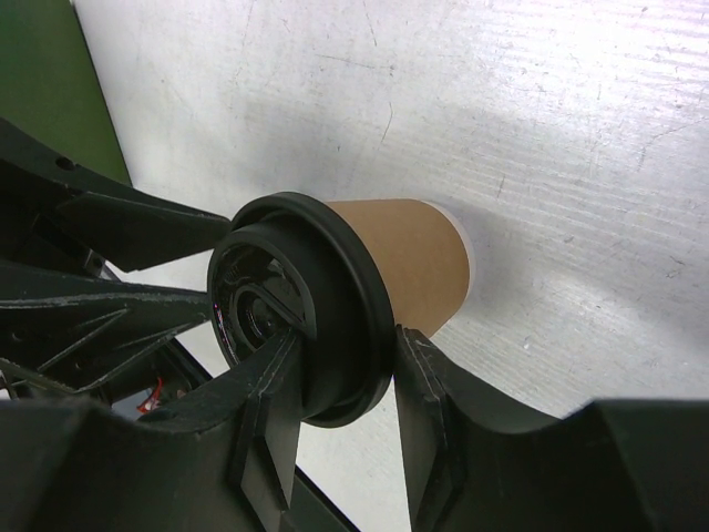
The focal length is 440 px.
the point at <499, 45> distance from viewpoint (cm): 17.6
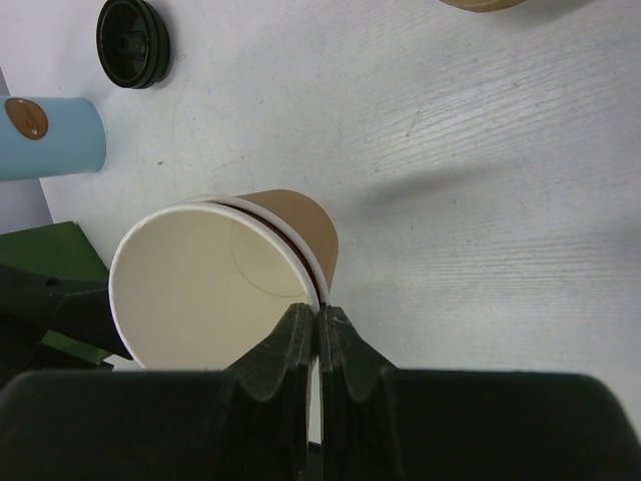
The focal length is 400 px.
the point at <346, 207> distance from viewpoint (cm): 33.3
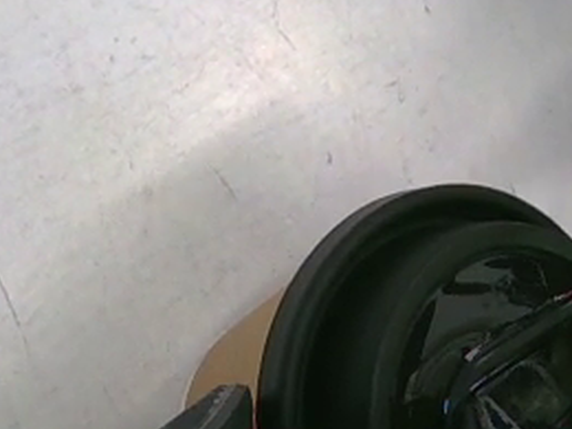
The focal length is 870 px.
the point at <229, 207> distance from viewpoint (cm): 25.4
